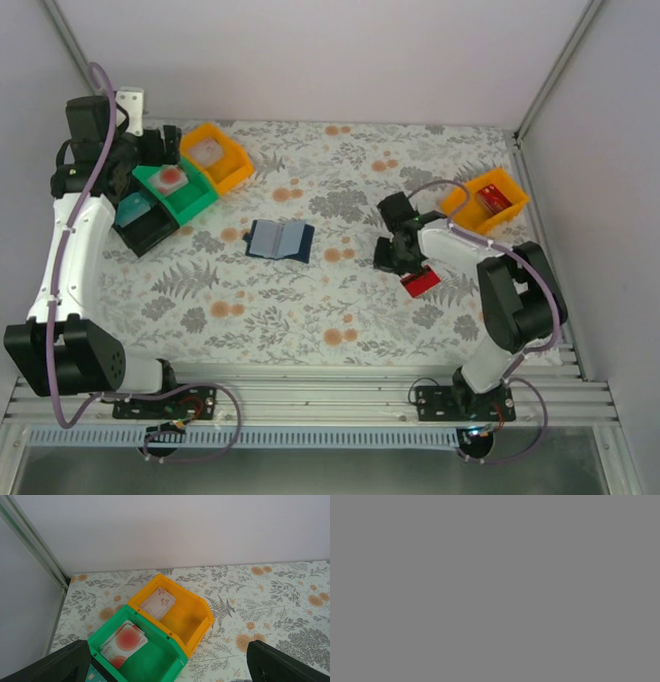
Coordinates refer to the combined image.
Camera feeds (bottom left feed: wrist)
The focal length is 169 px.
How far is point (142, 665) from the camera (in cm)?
38.1
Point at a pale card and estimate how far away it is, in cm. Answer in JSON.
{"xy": [157, 603], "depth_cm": 42.9}
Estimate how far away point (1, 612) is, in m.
0.322
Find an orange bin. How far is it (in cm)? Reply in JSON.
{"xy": [187, 619], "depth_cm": 44.9}
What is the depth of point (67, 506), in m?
0.364
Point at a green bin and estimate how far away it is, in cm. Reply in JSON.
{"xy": [159, 660], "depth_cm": 38.8}
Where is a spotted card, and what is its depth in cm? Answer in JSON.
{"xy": [124, 641], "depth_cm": 37.1}
